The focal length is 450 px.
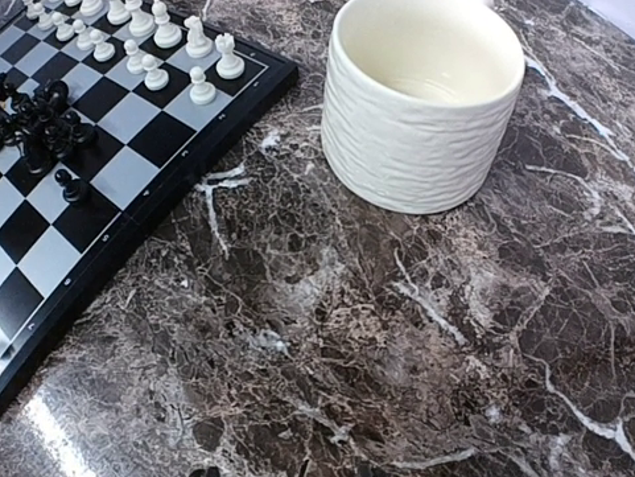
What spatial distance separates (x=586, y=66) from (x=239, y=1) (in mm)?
283

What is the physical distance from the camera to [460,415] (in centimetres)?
20.3

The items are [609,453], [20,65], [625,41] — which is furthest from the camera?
[625,41]

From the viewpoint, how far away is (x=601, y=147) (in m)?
0.27

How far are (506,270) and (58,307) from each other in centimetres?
24.1

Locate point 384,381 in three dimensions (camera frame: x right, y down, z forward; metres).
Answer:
(0.033, 0.069, 0.210)

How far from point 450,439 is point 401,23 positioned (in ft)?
0.69

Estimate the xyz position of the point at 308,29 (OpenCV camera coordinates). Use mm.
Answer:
(-5, -154, 312)

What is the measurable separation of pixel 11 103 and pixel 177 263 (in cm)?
18.0

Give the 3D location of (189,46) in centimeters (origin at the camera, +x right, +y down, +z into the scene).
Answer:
(-8.3, -12.7, 27.3)

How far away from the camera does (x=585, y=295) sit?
227 millimetres

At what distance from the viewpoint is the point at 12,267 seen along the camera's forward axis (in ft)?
0.71

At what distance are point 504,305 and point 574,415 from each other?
72mm

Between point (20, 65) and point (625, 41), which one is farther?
point (625, 41)

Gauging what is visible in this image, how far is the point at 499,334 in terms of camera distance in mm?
219

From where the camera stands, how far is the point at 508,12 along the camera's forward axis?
327 mm

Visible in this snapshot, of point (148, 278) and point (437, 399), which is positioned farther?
point (148, 278)

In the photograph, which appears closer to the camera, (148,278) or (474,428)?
(474,428)

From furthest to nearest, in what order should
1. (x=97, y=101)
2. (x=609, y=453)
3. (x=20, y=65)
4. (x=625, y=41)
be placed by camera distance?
(x=625, y=41), (x=20, y=65), (x=97, y=101), (x=609, y=453)

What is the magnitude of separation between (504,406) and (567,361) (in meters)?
0.04

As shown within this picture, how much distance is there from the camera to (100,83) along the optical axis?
0.27m

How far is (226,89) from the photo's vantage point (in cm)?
26.5

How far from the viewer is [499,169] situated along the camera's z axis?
260mm
